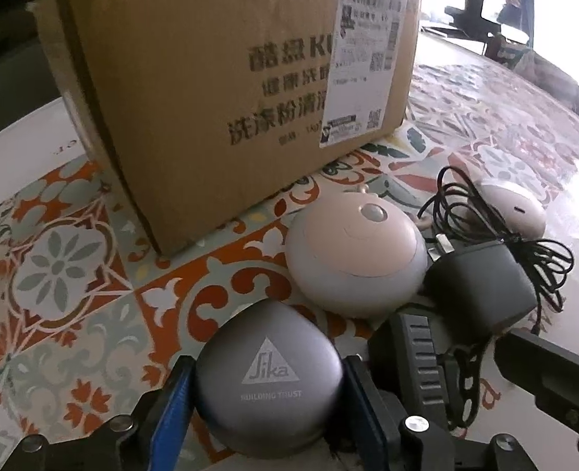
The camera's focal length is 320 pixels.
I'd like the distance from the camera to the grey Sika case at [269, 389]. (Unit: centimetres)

9.4

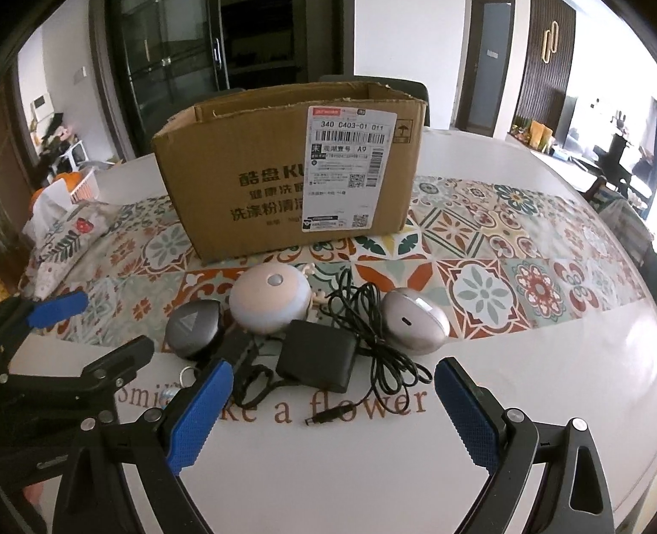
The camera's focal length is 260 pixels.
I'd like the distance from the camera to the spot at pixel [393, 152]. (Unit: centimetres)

21.8

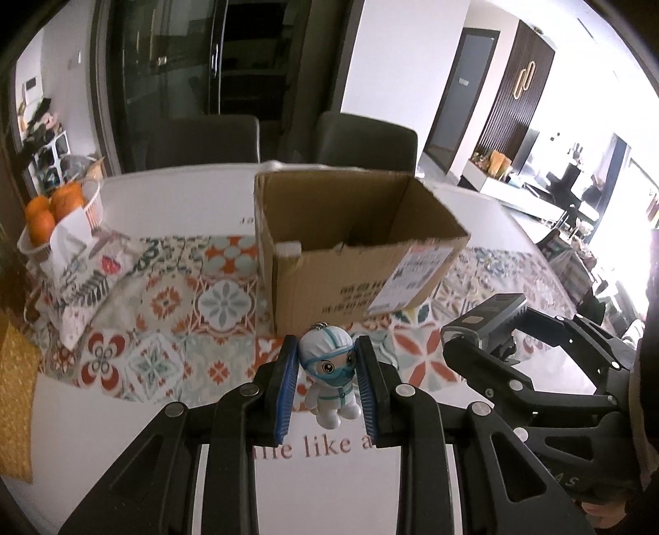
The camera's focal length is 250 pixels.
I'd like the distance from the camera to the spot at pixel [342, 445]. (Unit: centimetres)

24.5

